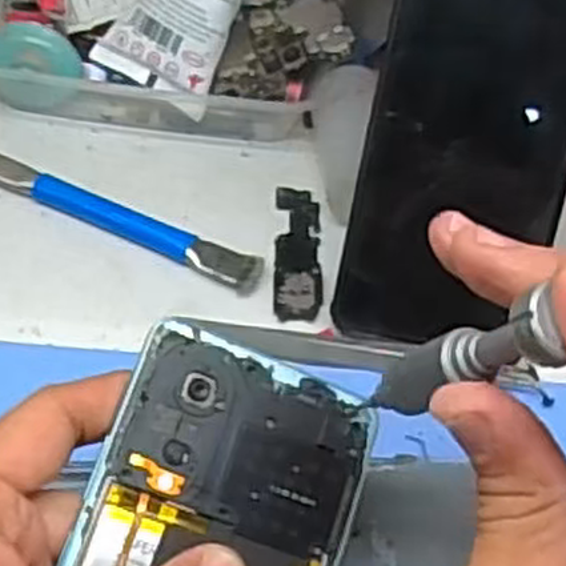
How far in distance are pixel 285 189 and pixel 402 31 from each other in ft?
0.322

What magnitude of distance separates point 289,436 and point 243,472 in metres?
0.018

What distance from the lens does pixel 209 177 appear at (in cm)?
44.5

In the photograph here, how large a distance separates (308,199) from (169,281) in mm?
77

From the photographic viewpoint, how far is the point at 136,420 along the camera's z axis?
0.275 meters

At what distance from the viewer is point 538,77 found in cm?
36.8

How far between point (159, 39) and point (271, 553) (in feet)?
0.801

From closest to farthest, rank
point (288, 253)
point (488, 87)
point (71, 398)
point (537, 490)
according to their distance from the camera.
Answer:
point (537, 490), point (71, 398), point (488, 87), point (288, 253)

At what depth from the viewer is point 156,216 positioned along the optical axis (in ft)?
1.408

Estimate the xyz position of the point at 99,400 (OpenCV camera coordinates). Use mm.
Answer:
(-52, 33, 276)

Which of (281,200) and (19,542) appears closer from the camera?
(19,542)

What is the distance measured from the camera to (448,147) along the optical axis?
37.6 centimetres

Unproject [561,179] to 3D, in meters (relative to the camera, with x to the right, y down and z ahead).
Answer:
(0.103, -0.039, 0.373)

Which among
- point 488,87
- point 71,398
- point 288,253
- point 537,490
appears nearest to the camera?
point 537,490

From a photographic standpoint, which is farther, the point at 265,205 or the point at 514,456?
the point at 265,205

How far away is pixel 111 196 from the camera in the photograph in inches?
16.99

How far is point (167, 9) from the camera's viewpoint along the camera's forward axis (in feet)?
1.403

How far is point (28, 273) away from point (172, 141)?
3.78 inches

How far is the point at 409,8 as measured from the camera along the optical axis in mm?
369

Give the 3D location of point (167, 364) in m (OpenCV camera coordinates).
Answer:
(-0.033, 0.023, 0.282)

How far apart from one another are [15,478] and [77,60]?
0.249 m

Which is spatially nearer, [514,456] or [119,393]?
[514,456]

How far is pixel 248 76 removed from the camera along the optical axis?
0.445 metres
